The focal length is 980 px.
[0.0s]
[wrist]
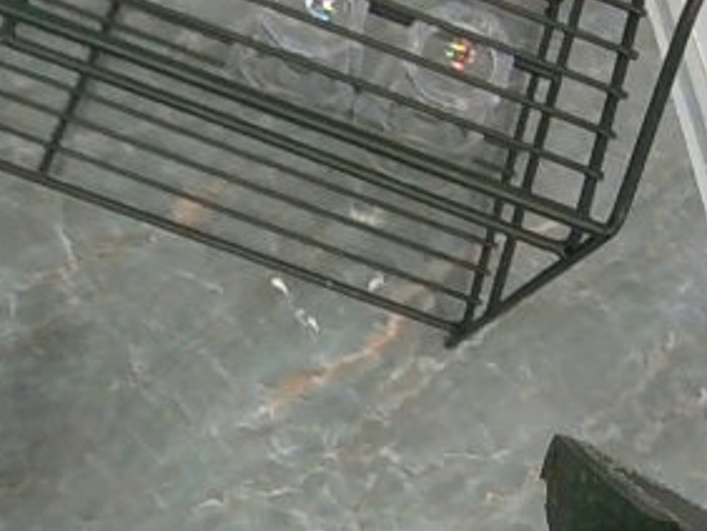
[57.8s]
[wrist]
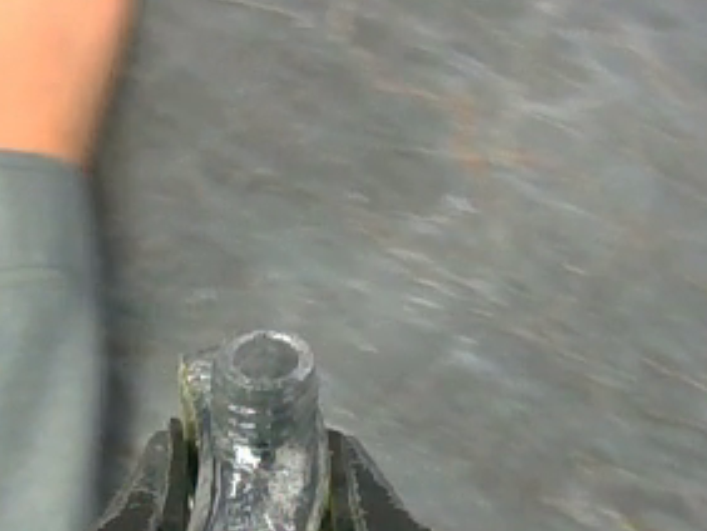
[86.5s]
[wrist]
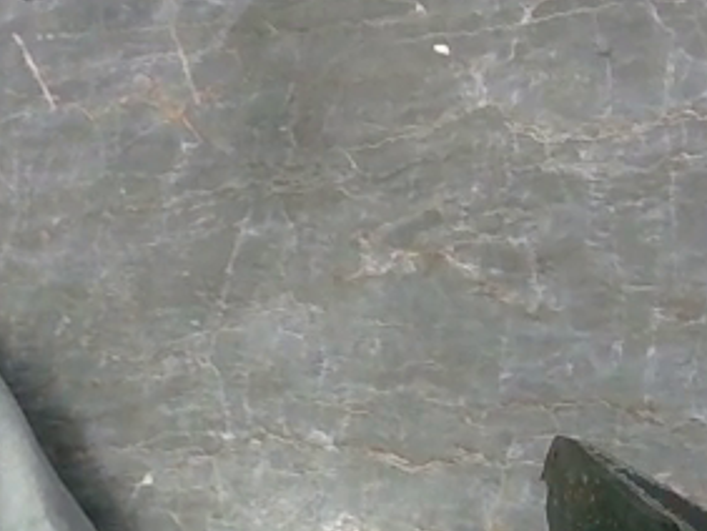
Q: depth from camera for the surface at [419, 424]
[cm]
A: 39.0 centimetres
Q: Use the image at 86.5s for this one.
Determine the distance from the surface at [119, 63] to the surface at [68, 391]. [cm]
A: 18.0 centimetres
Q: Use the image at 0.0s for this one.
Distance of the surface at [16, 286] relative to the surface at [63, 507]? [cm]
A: 10.3 centimetres
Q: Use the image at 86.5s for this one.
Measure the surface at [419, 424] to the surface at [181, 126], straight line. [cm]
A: 20.0 centimetres
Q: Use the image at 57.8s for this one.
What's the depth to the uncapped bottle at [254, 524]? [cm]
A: 10.9 centimetres
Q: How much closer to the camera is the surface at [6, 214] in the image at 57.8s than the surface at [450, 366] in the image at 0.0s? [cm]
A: 15.4 centimetres
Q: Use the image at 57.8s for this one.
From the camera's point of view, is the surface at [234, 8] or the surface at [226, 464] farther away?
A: The surface at [234, 8]
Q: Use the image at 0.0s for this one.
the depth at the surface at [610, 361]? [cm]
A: 49.7 centimetres
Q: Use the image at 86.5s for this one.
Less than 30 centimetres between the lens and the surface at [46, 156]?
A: No
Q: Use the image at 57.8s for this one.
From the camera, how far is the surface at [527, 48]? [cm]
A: 41.4 centimetres
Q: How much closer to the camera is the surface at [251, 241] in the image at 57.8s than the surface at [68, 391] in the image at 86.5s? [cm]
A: 7.0 centimetres
